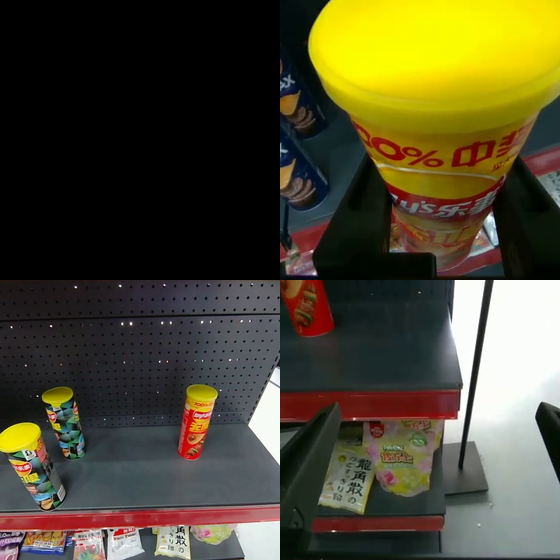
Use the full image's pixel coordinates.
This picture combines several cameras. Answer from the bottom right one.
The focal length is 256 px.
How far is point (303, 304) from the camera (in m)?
0.397
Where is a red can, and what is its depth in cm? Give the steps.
Location: (309, 303)
Edge pixels: (288, 310), (326, 299)
Size in the image = √((326 - 288)² + (310 - 299)²) = 40 px
Real size ≈ 6.2 cm
Distance from the camera = focal length × real size / size in the image = 256 × 6.2 / 40 = 39.7 cm
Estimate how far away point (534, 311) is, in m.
2.317
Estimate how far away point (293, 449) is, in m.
0.091
